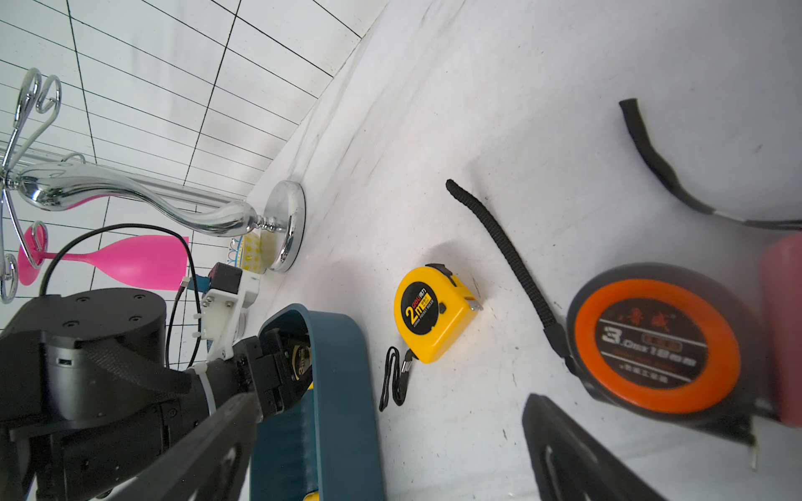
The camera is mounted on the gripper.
Tell me how to nudge the arm so it's aiming right at the dark teal storage box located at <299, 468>.
Answer: Correction is 0.108 m left and 0.273 m down.
Would you say the black strap located at <110, 355> is less than 0.07 m from the gripper's fingertips?
Answer: no
Estimate how much forward motion is left before the fingertips draw even with the dark teal storage box.
Answer: Approx. 0.125 m.
